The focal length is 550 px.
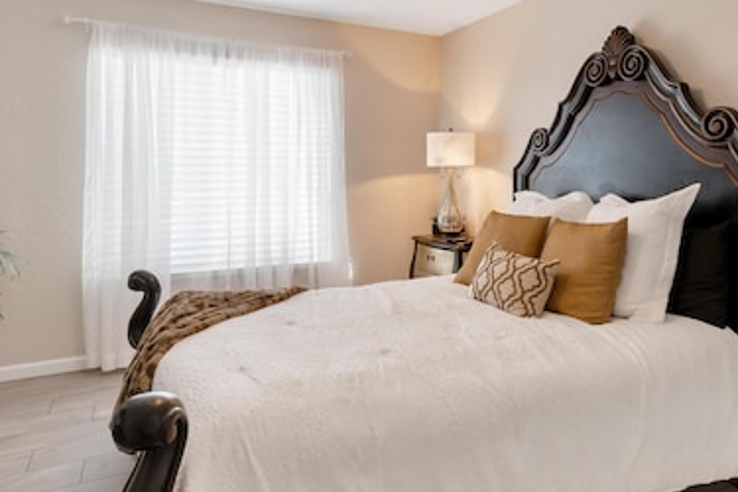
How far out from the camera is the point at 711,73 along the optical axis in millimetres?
2337

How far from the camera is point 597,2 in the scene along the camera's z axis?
294 cm

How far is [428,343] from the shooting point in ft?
6.47

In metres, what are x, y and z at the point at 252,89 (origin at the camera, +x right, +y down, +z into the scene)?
(-0.82, -1.14, 4.03)

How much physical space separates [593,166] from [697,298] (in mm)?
999

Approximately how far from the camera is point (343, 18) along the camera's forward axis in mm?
4193

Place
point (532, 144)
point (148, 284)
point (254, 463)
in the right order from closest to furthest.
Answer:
point (254, 463)
point (148, 284)
point (532, 144)

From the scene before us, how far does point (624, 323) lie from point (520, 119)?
6.44ft

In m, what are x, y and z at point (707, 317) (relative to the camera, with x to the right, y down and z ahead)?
(1.37, 0.29, 2.13)

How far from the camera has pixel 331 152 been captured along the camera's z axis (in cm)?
428

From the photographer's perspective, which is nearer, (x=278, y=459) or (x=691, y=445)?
(x=278, y=459)

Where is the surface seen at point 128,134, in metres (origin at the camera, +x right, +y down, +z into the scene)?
(-1.54, -0.74, 3.73)

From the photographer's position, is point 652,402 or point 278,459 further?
point 652,402

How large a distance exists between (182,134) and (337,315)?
216 cm

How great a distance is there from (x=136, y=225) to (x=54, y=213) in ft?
1.57

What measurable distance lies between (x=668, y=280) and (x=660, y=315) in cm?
16

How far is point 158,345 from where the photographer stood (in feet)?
6.96

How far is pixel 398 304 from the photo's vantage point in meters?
2.58

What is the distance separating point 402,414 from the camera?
1.56 meters

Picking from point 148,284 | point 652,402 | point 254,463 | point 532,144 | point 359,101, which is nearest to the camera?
point 254,463

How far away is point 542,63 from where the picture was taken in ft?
11.3

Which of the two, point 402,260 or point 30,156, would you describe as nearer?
point 30,156

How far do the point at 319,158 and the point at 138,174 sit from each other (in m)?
1.24
